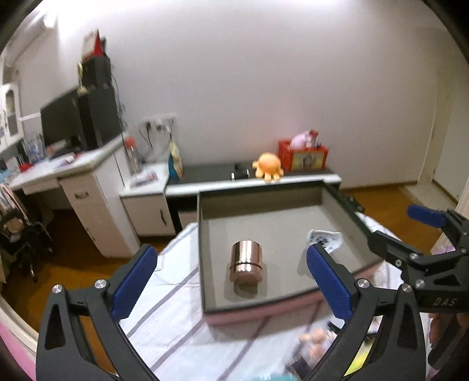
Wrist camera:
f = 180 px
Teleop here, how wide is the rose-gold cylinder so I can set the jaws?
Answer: It's about 1.5 inches across.
